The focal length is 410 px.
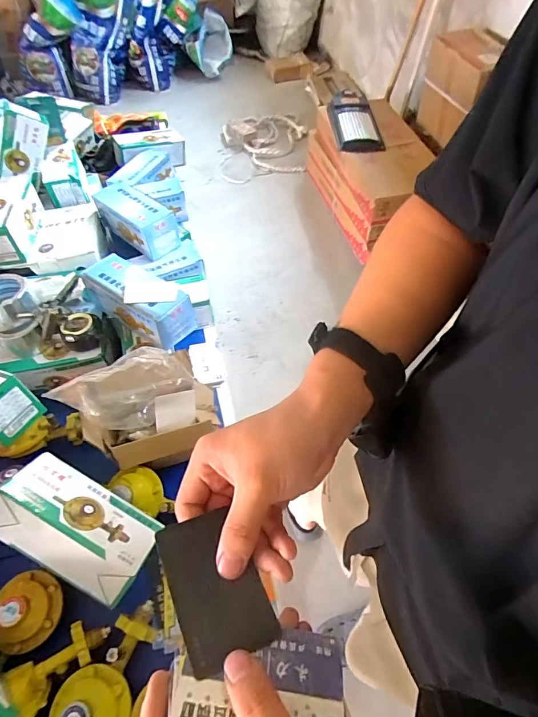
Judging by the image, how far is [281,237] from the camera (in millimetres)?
2197

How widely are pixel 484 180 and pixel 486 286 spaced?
0.072m

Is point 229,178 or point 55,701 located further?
point 229,178

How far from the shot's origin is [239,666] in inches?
8.57

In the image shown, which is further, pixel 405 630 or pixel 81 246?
pixel 81 246

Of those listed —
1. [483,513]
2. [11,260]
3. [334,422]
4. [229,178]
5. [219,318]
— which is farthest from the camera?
[229,178]

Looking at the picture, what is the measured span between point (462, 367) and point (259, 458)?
0.143 m

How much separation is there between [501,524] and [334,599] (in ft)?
3.550

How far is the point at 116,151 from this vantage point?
1.075 meters

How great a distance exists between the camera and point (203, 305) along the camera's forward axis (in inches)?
29.59

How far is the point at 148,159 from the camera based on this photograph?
41.88 inches

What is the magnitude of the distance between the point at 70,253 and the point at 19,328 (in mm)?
215

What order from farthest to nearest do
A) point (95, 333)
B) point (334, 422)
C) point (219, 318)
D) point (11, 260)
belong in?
point (219, 318)
point (11, 260)
point (95, 333)
point (334, 422)

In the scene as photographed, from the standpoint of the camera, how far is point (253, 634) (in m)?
0.239

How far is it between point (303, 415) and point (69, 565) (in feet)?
1.222

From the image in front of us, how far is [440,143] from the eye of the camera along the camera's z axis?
6.591 feet

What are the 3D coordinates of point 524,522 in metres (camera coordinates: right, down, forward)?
(0.139, 0.089, 0.223)

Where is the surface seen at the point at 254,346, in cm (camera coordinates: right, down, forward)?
(-6.2, -5.0, 175.7)

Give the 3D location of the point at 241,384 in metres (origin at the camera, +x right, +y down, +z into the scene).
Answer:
(-0.109, 0.104, 1.642)

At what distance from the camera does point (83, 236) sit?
2.685 ft

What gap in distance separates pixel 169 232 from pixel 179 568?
67.0 centimetres

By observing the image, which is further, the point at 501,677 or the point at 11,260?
the point at 11,260

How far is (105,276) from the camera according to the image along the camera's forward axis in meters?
0.668
